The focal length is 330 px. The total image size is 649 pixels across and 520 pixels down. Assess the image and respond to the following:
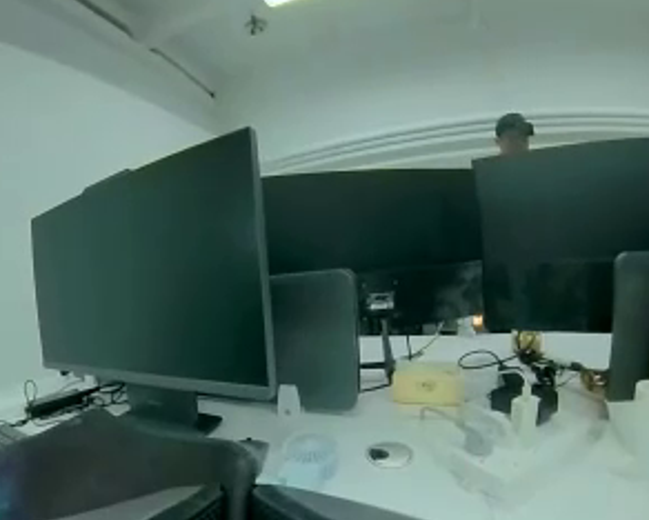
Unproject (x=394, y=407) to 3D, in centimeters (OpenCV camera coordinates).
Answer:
(13.4, 25.7, 57.1)

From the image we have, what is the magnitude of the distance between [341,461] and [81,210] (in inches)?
22.38

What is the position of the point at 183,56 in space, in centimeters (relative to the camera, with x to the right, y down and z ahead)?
(-135.3, -221.1, 316.0)

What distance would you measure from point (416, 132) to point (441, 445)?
2.92 m

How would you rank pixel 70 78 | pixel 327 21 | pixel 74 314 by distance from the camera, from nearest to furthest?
1. pixel 74 314
2. pixel 70 78
3. pixel 327 21

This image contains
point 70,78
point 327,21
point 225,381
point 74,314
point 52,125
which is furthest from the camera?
point 327,21

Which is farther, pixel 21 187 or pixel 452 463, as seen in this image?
pixel 21 187

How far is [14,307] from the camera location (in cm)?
116.3

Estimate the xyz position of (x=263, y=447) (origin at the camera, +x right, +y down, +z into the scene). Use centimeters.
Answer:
(-7.6, 25.8, 41.0)

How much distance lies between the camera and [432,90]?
303.8 cm

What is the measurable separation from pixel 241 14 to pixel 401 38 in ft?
4.91

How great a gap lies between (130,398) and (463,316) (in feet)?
2.54

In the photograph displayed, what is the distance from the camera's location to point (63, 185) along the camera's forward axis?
157.8 centimetres

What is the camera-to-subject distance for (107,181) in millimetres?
450

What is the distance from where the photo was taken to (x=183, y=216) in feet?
1.31

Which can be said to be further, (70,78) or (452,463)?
(70,78)

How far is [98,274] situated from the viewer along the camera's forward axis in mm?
450

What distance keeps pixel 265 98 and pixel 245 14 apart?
90.0 cm

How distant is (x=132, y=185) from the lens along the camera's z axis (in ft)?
1.42

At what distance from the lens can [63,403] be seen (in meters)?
0.54

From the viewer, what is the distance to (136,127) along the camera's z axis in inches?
90.94

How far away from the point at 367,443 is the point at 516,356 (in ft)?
1.68

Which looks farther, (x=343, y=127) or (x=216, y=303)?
(x=343, y=127)
